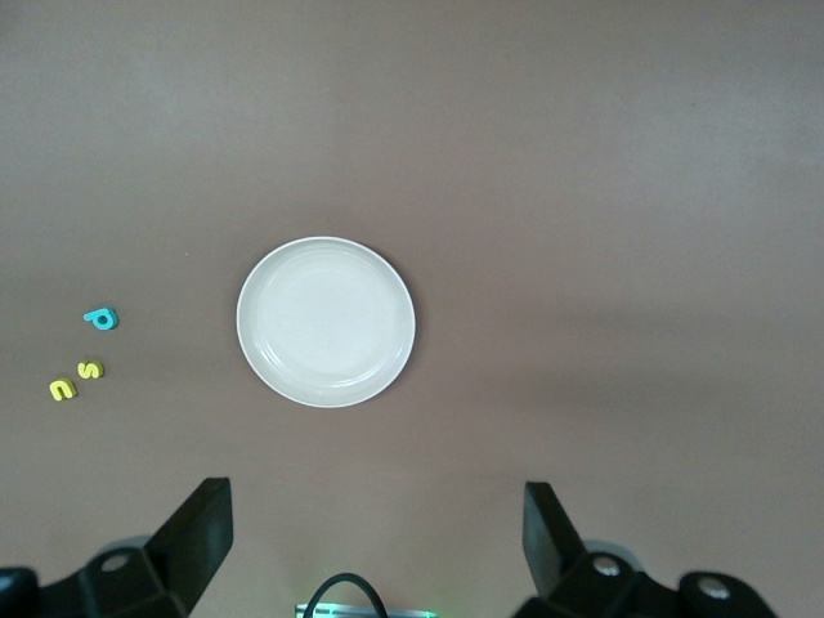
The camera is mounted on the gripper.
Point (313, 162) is 0.0 cm above the table.
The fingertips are 41.5 cm off the table.
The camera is 55.9 cm above the table.
